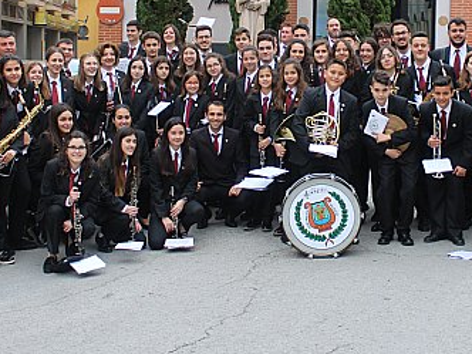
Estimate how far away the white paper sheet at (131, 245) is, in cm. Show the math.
Opposite edges: (115, 245), (143, 246)
True size ≈ 25.4 cm
Size in the image = √((143 - 115)² + (246 - 245)²) = 28 px
Focal length ≈ 970 px
Depth = focal length · true size / size in the image = 970 · 25.4 / 28 = 879.9 cm
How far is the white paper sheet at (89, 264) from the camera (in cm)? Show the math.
Opposite edges: (72, 269), (104, 261)
True size ≈ 25.8 cm
Size in the image = √((104 - 72)² + (269 - 261)²) = 33 px
Depth = focal length · true size / size in the image = 970 · 25.8 / 33 = 758.4 cm
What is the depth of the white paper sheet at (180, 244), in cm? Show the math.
Opposite edges: (164, 244), (194, 243)
True size ≈ 27.0 cm
Size in the image = √((194 - 164)² + (244 - 243)²) = 30 px
Depth = focal length · true size / size in the image = 970 · 27.0 / 30 = 873.0 cm
